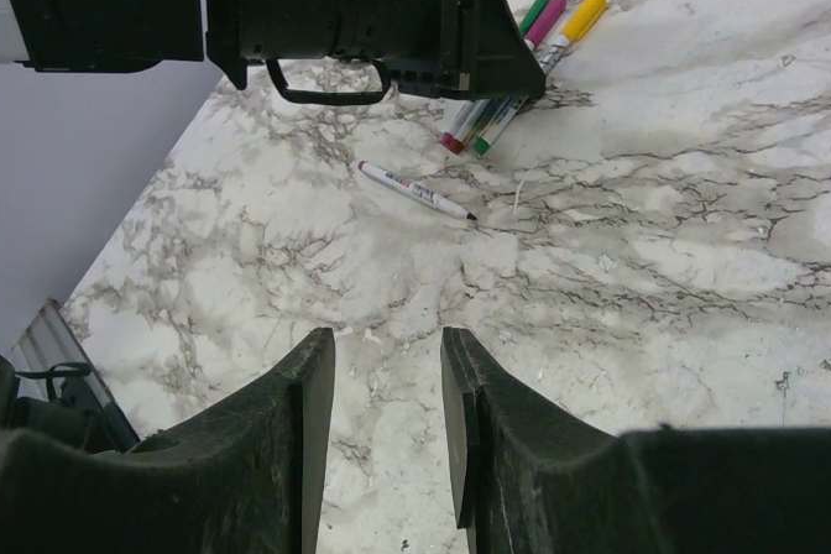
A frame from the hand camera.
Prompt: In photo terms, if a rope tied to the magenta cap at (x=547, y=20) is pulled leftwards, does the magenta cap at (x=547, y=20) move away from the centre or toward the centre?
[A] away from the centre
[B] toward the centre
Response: [B] toward the centre

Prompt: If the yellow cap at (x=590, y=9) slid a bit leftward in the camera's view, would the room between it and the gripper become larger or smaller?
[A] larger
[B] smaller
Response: [B] smaller

